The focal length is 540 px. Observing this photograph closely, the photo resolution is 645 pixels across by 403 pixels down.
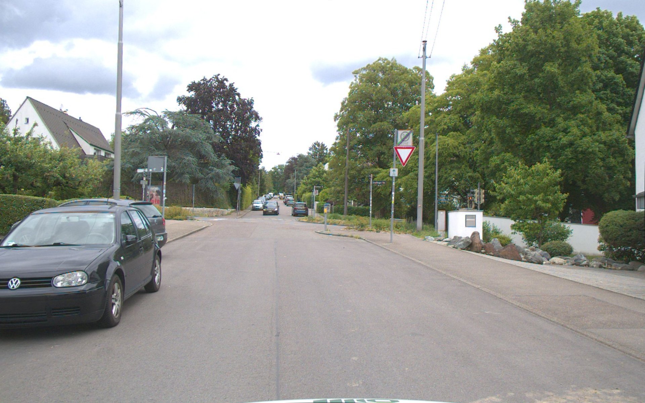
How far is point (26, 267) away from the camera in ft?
19.0

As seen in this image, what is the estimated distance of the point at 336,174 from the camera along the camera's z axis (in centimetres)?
5999

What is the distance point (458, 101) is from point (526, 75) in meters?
18.6

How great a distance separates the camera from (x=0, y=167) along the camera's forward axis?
22.9 m

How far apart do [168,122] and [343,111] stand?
746 inches

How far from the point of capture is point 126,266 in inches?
275

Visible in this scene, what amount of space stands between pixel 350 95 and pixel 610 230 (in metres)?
41.6

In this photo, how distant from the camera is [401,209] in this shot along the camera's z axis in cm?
6051

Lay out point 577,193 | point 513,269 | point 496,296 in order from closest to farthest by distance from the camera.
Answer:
1. point 496,296
2. point 513,269
3. point 577,193

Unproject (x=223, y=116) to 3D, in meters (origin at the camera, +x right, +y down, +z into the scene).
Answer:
(-13.32, -10.00, 69.40)

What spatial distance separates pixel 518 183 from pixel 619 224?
5795 mm

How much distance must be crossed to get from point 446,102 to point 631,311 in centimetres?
4034

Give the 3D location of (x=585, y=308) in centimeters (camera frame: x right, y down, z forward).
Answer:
(383, 157, 808)

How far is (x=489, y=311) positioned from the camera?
798cm

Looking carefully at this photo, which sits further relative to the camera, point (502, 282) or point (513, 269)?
point (513, 269)

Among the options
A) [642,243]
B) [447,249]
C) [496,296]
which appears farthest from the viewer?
[642,243]

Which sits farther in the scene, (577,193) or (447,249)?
(577,193)

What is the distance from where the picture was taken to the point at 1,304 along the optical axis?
532cm

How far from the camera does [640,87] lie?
23.4m

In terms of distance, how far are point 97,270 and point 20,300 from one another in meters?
0.82

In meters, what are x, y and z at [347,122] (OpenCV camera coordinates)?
(2.13, -7.89, 59.03)

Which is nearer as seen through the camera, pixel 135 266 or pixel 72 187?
pixel 135 266

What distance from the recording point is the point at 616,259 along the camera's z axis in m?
22.0
